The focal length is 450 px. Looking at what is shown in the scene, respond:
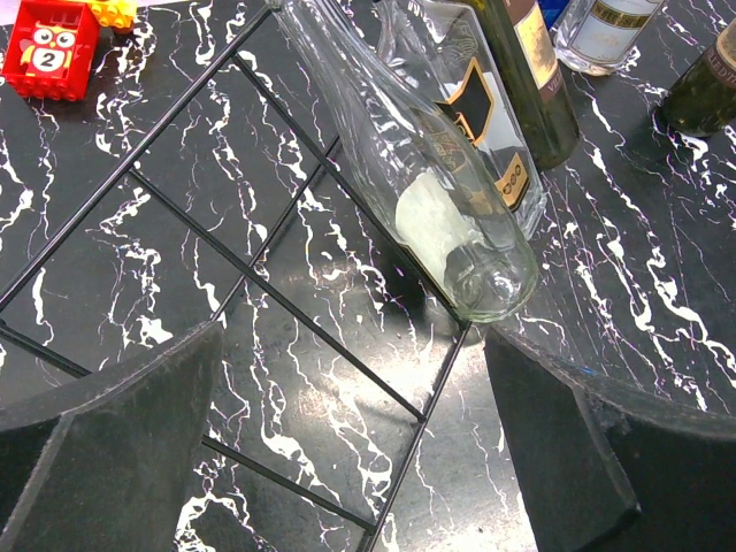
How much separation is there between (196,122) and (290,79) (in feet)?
0.379

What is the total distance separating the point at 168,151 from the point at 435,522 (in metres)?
0.418

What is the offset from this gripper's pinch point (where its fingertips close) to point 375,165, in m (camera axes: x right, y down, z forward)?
(0.012, -0.089, 0.130)

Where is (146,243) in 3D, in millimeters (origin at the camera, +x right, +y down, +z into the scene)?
(-196, -34, 412)

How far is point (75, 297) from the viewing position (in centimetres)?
38.7

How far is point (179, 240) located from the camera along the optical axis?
1.362ft

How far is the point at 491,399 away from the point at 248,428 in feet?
0.660

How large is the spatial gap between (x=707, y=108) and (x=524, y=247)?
0.316 meters

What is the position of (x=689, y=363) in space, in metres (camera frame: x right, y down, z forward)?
(0.300, 0.077, 0.405)

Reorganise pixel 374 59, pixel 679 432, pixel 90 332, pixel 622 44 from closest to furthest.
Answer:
pixel 679 432 → pixel 374 59 → pixel 90 332 → pixel 622 44

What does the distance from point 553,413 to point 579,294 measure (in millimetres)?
364

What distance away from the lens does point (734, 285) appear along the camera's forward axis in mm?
440

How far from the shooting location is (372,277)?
41.5 cm

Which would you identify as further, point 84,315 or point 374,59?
point 84,315

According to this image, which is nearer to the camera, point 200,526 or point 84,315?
point 200,526

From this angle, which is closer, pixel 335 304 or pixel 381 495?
pixel 381 495

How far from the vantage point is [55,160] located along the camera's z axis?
1.439 feet

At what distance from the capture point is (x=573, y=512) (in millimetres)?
90

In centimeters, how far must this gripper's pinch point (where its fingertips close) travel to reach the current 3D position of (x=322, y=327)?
24.8

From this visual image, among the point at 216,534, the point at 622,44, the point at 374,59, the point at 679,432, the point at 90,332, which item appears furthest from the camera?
the point at 622,44

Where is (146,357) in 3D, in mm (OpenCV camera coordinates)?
(-51, 19, 108)

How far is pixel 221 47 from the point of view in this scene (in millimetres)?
515

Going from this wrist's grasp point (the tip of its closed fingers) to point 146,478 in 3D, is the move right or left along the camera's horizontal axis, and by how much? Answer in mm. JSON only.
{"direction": "left", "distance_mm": 44}

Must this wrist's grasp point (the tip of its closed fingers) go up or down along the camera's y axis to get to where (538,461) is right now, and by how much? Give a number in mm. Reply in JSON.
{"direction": "down", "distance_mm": 25}

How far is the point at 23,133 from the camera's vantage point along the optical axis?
448 mm

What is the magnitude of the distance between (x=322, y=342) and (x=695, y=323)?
351 millimetres

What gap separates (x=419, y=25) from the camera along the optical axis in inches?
11.50
